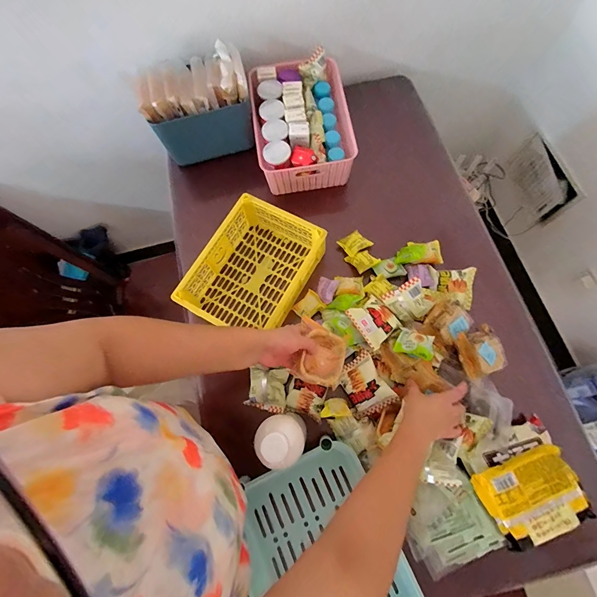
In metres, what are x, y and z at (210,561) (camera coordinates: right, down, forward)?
(-0.077, 0.231, 0.273)

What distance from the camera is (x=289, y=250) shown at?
0.78 meters

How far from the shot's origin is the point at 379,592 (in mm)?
332

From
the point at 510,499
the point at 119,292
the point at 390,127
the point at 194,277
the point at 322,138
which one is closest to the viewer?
the point at 510,499

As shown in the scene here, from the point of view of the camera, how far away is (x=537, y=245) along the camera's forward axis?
1230mm

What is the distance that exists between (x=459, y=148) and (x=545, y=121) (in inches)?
10.77

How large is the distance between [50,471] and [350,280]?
0.60m

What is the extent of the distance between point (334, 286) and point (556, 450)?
0.50 meters

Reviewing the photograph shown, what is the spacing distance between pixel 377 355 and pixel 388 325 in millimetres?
73

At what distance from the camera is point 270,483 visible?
633 millimetres

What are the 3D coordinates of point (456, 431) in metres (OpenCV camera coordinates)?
(0.283, 0.239, 0.561)

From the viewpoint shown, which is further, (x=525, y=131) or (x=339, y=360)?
(x=525, y=131)

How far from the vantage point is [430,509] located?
56.5 cm

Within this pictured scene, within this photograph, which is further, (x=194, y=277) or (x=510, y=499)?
(x=194, y=277)

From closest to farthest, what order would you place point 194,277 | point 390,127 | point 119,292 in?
point 194,277
point 390,127
point 119,292

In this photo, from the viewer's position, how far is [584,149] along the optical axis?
3.427ft

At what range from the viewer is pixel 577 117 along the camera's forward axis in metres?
1.03

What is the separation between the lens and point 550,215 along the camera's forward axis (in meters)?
1.18

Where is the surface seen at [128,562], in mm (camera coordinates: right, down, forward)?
(-125, 195, 230)

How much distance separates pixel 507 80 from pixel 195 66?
103.0 centimetres

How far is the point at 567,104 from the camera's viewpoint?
1036 mm

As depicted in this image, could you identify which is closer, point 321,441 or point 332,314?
point 321,441

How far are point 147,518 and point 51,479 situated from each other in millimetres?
91
